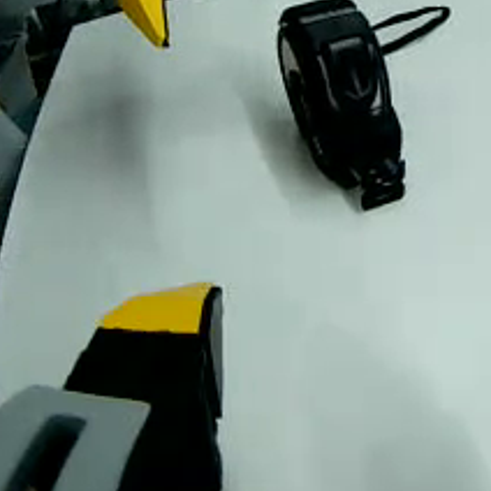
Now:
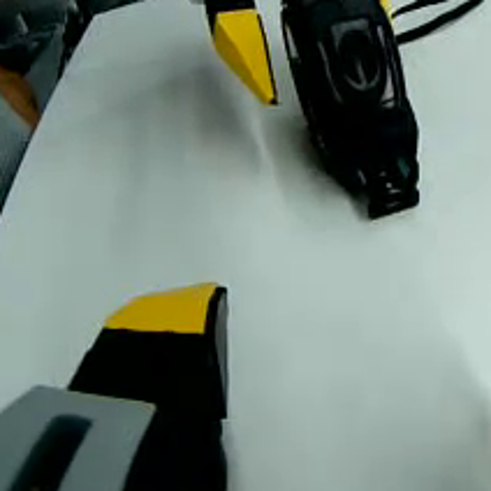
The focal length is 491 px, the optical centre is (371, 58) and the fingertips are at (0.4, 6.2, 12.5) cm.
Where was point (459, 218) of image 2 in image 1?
[441, 212]
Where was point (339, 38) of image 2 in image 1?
[336, 54]
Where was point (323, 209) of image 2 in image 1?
[317, 207]
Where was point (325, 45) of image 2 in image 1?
[324, 60]
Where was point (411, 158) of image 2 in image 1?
[396, 158]
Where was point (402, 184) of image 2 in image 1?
[391, 179]
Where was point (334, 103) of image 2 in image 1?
[331, 110]
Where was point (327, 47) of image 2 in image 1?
[326, 62]
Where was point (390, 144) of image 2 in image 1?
[378, 144]
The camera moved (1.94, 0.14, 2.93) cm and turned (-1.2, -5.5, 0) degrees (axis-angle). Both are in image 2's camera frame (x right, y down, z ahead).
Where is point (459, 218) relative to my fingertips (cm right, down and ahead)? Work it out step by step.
In image 1: (441, 212)
Lens distortion: small
With the camera's turn undone = (441, 212) rotated by (1.2, 5.5, 0) degrees = (489, 204)
Disparity in x = 489 − 459 = 30 px
Pixels from centre = 489 − 371 = 118 px
Depth = (focal length × move right − pixels from centre × move ahead) / disparity = (491 × 1.94 − 118 × 2.93) / 30 = (952.54 − 345.74) / 30 = 606.8 / 30 = 20.2 cm
Right of the camera ≈ 3.8 cm
Down from the camera ≈ 6.9 cm
From the fingertips = (right, down, depth) − fingertips = (3.8, 6.9, 20.2) − (0.4, 6.2, 12.5) = (3.4, 0.7, 7.7) cm
Is that point where the fingertips would close? no
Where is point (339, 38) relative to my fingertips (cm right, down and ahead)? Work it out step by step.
In image 1: (336, 54)
Lens distortion: small
With the camera's turn undone = (336, 54) rotated by (1.2, 5.5, 0) degrees = (383, 44)
Disparity in x = 383 − 339 = 44 px
Pixels from centre = 383 − 371 = 12 px
Depth = (focal length × move right − pixels from centre × move ahead) / disparity = (491 × 1.94 − 12 × 2.93) / 44 = (952.54 − 35.16) / 44 = 917.38 / 44 = 20.8 cm
Right of the camera = (x − centre x) × depth / focal length = (339 − 371) × 20.8 / 491 = -1.4 cm
Down from the camera = (y − centre y) × depth / focal length = (38 − 58) × 20.8 / 491 = -0.8 cm
From the fingertips = (right, down, depth) − fingertips = (-1.4, -0.8, 20.8) − (0.4, 6.2, 12.5) = (-1.8, -7.0, 8.3) cm
Is that point where the fingertips would close? no
